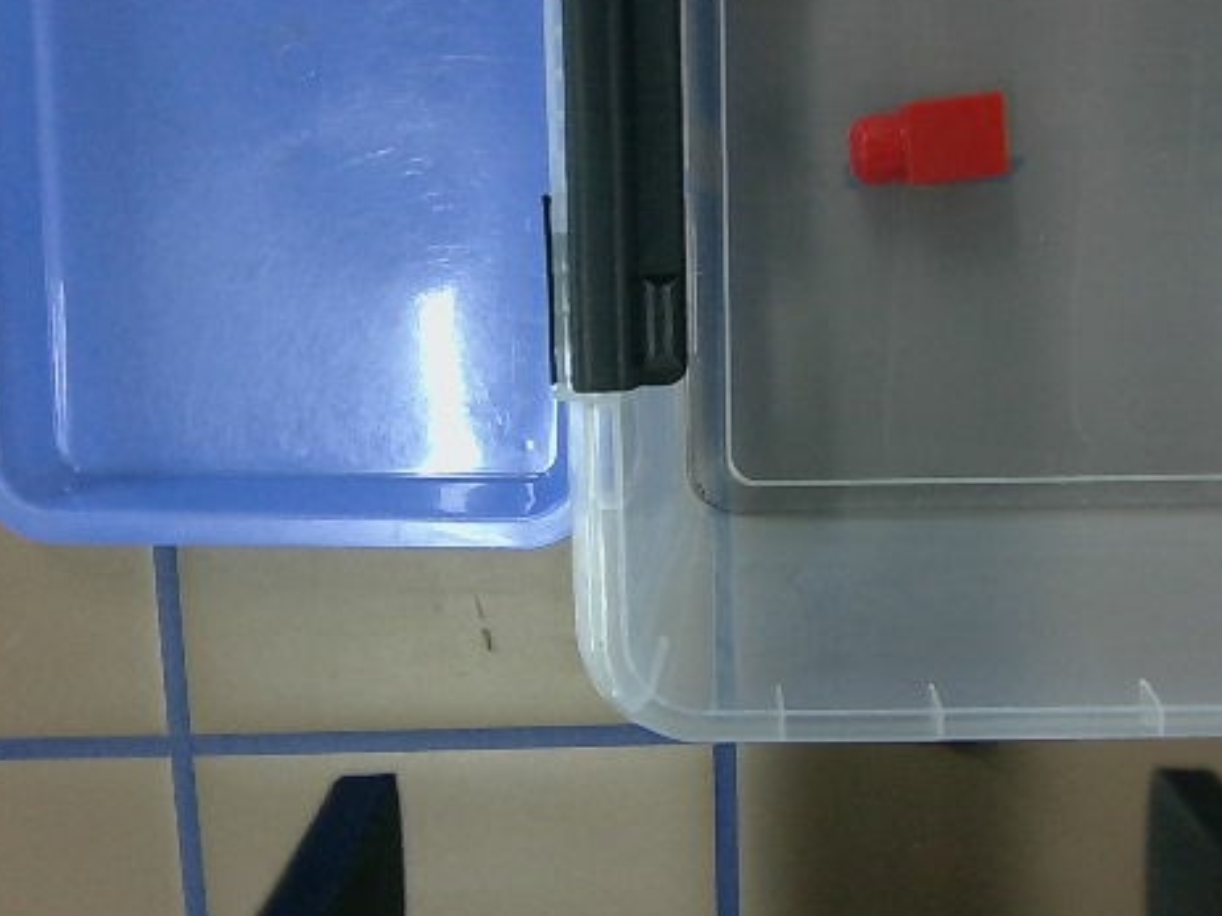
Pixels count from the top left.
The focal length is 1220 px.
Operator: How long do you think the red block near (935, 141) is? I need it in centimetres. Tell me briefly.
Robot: The overall length of the red block near (935, 141) works out to 5.8 centimetres.
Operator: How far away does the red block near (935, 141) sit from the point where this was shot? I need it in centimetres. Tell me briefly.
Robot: From where the picture was taken, the red block near (935, 141) is about 46.2 centimetres away.
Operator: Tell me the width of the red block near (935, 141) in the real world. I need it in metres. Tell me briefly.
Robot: From the image, the width of the red block near (935, 141) is estimated at 0.032 metres.
